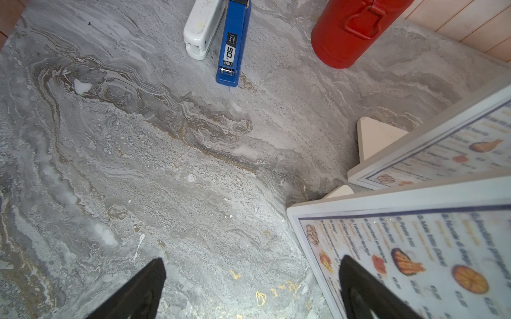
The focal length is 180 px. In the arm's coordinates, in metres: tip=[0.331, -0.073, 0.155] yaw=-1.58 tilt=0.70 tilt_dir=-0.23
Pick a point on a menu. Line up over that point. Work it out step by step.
Menu: at (428, 248)
Where the gripper would land: (231, 228)
Offset right in the image ≈ 0.119 m
Offset up in the image ≈ 0.002 m
Image right, in the arm's axes = (cos(yaw), sin(yaw)) = (cos(-1.58), sin(-1.58)) = (-0.009, -1.000)
Image up, in the arm's axes = (-sin(yaw), cos(yaw)) = (1.000, -0.009)
Move = offset right · image right + offset up · image up = 0.119 · (-0.009, -1.000) + 0.002 · (1.000, -0.009) = (0.001, -0.119) m
Goal = tip + move = (0.331, -0.073) + (0.001, -0.119) = (0.332, -0.192) m
Length of the move = √(0.001² + (-0.119)²) = 0.119 m
Lined up to begin with (within 0.02 m)? 0.119 ≥ 0.02, so no
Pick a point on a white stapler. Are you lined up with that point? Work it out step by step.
White stapler: at (203, 30)
Where the gripper would land: (231, 228)
Offset right in the image ≈ -0.044 m
Offset up in the image ≈ 0.234 m
Image right, in the arm's axes = (cos(yaw), sin(yaw)) = (cos(-1.58), sin(-1.58)) = (-0.009, -1.000)
Image up, in the arm's axes = (-sin(yaw), cos(yaw)) = (1.000, -0.009)
Move = offset right · image right + offset up · image up = -0.044 · (-0.009, -1.000) + 0.234 · (1.000, -0.009) = (0.234, 0.042) m
Goal = tip + move = (0.331, -0.073) + (0.234, 0.042) = (0.565, -0.031) m
Length of the move = √(0.234² + 0.042²) = 0.238 m
Lined up (within 0.02 m)? 0.238 ≥ 0.02, so no
